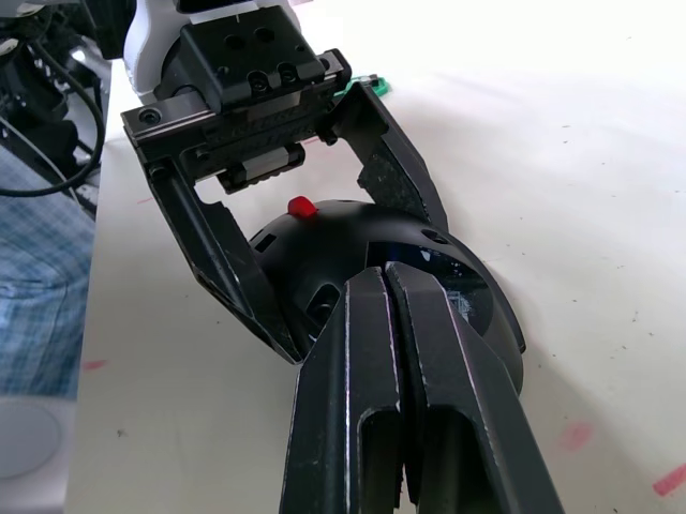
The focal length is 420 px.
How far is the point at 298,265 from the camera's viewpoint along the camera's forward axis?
12.2cm

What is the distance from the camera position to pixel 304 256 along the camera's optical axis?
0.123 meters

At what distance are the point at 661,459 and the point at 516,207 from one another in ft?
0.313

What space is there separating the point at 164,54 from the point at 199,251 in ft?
0.236

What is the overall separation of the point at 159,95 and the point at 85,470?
0.122 meters

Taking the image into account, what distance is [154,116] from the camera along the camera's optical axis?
126 mm

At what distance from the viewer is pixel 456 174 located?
186 millimetres

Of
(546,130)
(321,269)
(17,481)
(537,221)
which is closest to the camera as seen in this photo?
(321,269)

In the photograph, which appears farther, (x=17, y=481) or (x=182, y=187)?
(x=17, y=481)

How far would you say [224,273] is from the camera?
0.119 metres

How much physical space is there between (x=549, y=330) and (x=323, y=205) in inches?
3.17

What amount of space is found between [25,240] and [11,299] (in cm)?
8.1

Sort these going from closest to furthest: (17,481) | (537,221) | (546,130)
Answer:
(537,221)
(546,130)
(17,481)

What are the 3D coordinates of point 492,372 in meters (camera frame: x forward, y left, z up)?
(0.063, -0.022, -0.018)

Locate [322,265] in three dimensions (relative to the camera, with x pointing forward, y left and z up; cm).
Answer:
(11.8, 0.6, -0.4)

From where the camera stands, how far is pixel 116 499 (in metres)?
0.108

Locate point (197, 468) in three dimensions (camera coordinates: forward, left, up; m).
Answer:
(0.110, 0.039, -0.057)

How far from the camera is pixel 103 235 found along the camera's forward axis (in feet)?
0.694

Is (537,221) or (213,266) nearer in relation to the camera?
(213,266)

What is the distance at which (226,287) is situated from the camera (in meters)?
0.118

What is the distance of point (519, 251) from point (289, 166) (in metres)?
0.095

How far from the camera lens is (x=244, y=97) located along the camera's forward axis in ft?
0.414

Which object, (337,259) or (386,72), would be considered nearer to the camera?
(337,259)
